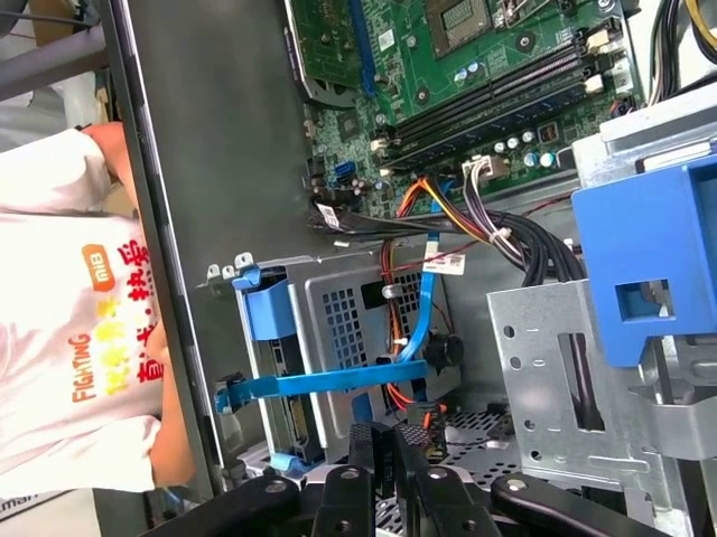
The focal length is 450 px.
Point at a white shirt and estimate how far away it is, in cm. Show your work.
Pixel: (67, 337)
Edge pixels: (81, 133), (81, 487)
Span in pixels = 487 − 133 = 354 px
Physical span ≈ 53.5 cm
Distance from the camera = focal length × physical span / span in pixels = 450 × 53.5 / 354 = 68.0 cm
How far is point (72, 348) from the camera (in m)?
0.644
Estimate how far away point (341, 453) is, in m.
0.239
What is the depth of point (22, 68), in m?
0.547
